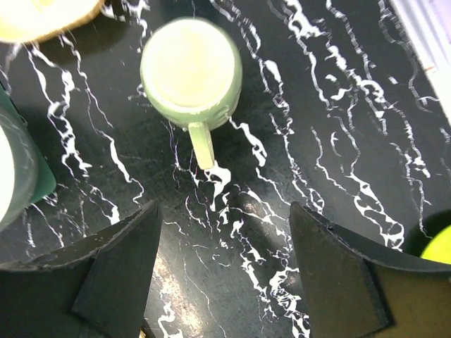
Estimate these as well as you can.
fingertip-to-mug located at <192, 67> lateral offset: 1 inch left
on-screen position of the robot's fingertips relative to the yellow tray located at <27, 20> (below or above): below
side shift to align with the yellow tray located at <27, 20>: 8 inches left
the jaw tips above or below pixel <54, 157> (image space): below
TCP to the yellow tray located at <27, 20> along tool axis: 9 inches
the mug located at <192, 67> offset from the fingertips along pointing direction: 5 inches
